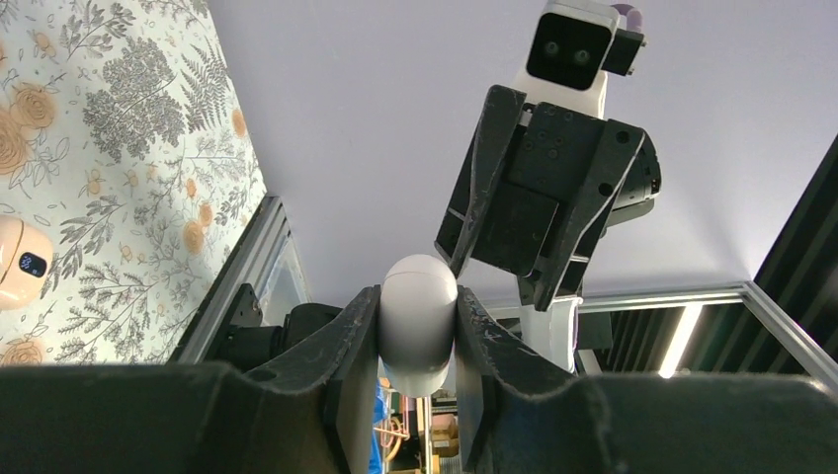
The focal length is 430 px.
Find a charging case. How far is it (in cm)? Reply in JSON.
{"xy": [25, 242], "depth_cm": 25.3}
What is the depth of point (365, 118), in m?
0.676
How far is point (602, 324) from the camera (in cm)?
104.3
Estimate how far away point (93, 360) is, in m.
0.324
